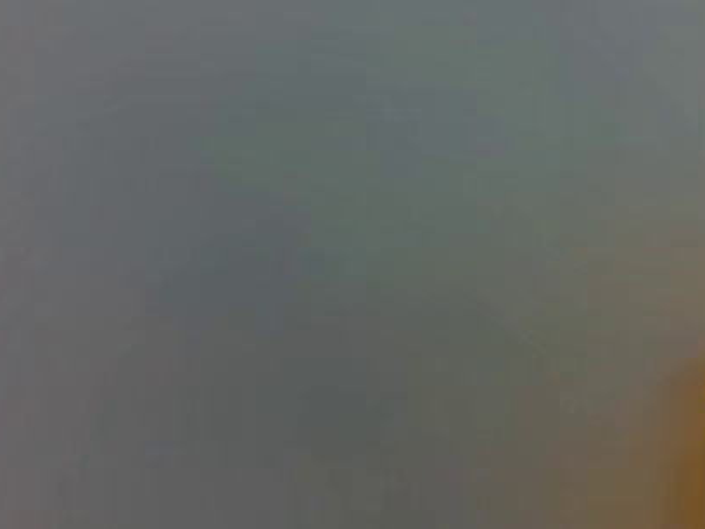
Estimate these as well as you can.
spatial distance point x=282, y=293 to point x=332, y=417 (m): 0.046
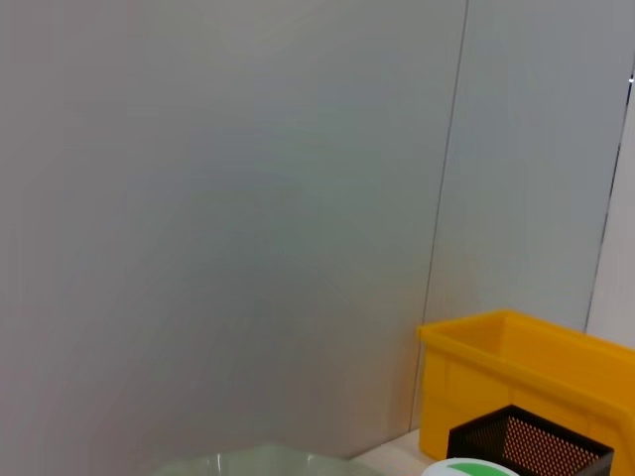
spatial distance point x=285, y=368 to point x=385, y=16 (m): 0.279
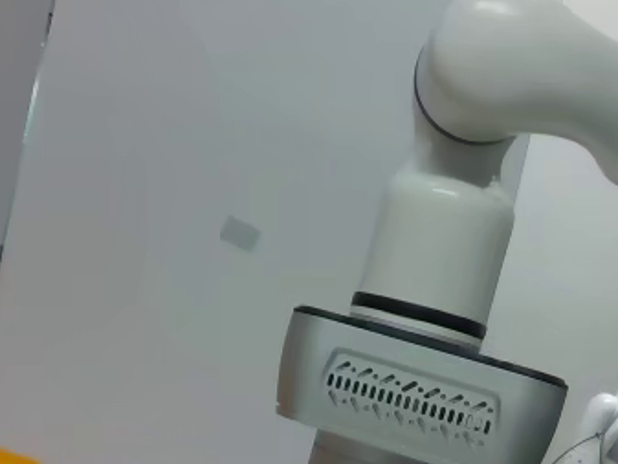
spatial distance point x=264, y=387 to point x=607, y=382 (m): 1.664
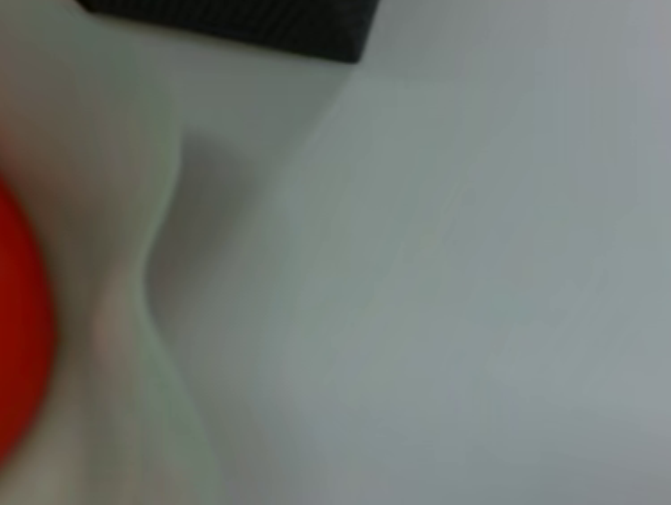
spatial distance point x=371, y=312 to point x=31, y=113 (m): 0.078
